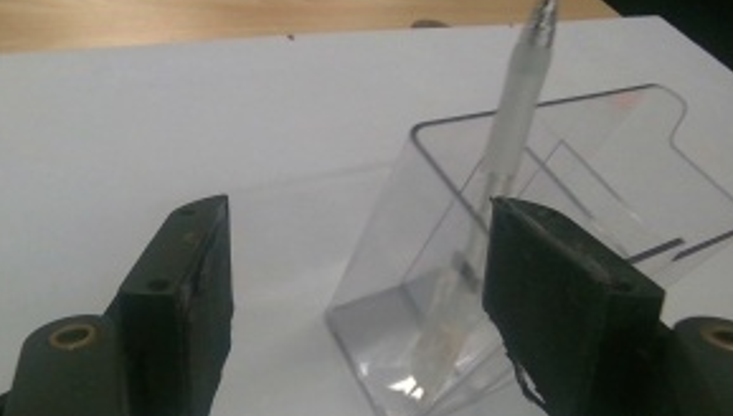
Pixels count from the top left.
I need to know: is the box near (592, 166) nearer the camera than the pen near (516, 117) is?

no

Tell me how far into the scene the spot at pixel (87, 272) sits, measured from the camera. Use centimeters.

20.8

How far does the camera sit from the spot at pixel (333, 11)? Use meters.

0.447

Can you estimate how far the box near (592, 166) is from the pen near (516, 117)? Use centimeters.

7.7

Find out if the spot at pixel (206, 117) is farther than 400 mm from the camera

no

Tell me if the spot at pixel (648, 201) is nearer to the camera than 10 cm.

no

